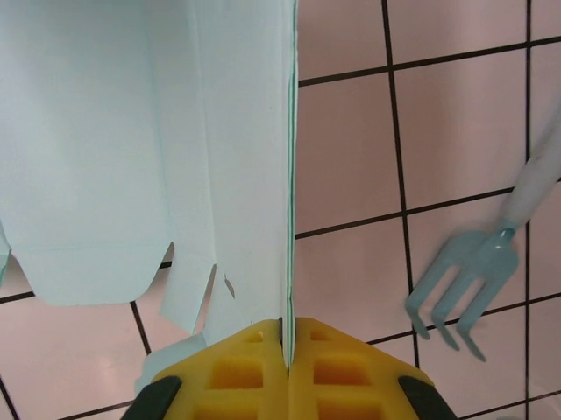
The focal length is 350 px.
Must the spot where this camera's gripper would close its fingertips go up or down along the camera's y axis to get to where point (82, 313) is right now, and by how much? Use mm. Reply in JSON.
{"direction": "down", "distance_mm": 34}

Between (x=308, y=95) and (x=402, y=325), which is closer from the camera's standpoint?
(x=308, y=95)

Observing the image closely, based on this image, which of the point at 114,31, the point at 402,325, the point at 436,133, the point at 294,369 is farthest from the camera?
the point at 402,325

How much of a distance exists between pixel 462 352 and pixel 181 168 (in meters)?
0.267

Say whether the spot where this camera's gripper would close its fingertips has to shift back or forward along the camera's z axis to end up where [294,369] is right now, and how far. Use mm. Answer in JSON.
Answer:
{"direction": "back", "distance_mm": 28}

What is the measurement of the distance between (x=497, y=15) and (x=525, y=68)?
0.042 meters

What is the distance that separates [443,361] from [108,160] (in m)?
0.297

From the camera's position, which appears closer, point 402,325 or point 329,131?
point 329,131

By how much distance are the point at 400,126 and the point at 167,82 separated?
0.153m

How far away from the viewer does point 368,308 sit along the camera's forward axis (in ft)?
0.866

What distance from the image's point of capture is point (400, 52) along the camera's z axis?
0.733 ft

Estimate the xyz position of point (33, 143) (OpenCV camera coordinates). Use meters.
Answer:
(-0.148, -0.042, 0.205)

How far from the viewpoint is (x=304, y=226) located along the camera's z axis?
0.792 feet

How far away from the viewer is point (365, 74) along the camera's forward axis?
0.224 metres

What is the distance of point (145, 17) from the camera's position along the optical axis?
198 millimetres

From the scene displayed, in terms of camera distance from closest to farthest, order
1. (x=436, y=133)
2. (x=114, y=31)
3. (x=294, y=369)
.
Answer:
(x=294, y=369) < (x=114, y=31) < (x=436, y=133)

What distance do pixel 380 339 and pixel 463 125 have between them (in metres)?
0.171

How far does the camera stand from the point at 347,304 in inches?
10.26

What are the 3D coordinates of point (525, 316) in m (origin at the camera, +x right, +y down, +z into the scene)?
(0.206, 0.086, 0.287)

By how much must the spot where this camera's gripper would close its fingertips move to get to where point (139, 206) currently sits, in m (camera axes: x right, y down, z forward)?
(-0.093, -0.039, 0.130)

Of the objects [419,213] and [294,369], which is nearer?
[294,369]

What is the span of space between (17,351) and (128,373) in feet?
0.242

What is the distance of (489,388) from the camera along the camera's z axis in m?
0.300

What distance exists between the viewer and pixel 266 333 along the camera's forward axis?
0.258 ft

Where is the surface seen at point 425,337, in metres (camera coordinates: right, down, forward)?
(0.117, 0.100, 0.277)

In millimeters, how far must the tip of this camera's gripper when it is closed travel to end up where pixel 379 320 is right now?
197

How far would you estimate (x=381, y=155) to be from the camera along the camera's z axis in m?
0.238
